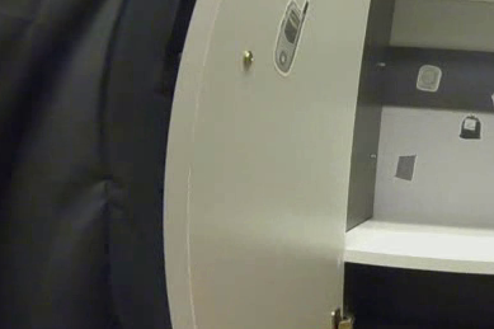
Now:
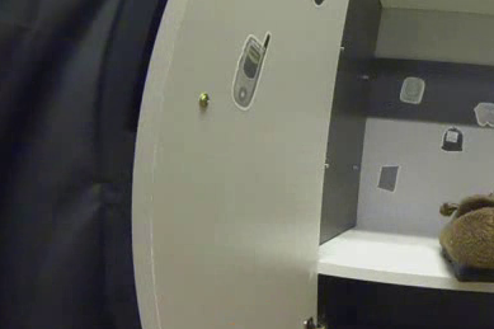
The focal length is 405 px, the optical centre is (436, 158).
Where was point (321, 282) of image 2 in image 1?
[348, 270]
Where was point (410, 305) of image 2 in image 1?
[437, 293]
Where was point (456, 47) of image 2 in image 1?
[472, 36]
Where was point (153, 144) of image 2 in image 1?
[194, 94]
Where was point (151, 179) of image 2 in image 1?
[191, 133]
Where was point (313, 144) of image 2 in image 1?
[342, 122]
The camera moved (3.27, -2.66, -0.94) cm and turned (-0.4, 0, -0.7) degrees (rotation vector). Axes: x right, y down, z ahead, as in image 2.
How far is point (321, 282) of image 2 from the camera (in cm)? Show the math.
Same point in image 1: (348, 270)
Lens distortion: too large to triangulate
Estimated depth ≈ 45.7 cm
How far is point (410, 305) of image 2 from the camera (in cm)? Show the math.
Same point in image 1: (437, 293)
Lens distortion: too large to triangulate
Estimated depth ≈ 70.9 cm
